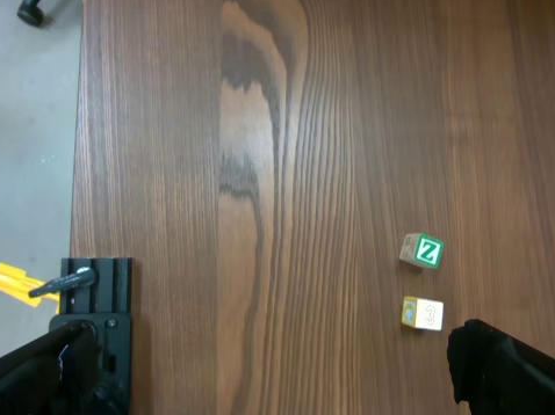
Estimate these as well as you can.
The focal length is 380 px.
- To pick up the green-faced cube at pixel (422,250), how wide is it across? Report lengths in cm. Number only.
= 4.0
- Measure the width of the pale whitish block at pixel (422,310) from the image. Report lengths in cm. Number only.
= 4.1
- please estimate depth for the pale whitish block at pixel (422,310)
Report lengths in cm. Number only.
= 39.1
